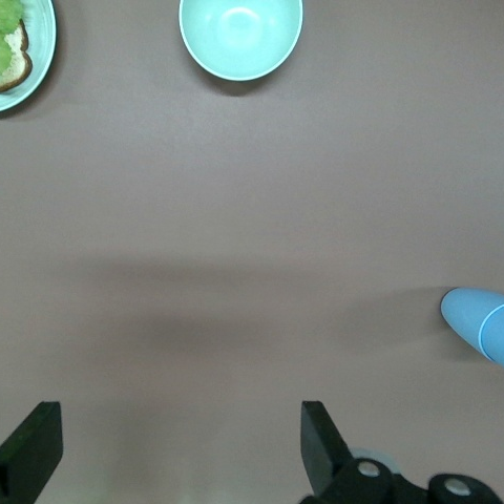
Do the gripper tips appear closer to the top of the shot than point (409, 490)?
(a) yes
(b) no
(a) yes
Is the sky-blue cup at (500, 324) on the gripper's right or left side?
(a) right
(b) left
(a) right
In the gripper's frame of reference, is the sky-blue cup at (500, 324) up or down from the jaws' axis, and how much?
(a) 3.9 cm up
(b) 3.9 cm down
(b) 3.9 cm down
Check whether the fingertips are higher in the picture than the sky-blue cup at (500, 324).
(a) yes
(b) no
(b) no
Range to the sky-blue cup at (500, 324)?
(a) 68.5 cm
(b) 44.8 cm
(b) 44.8 cm
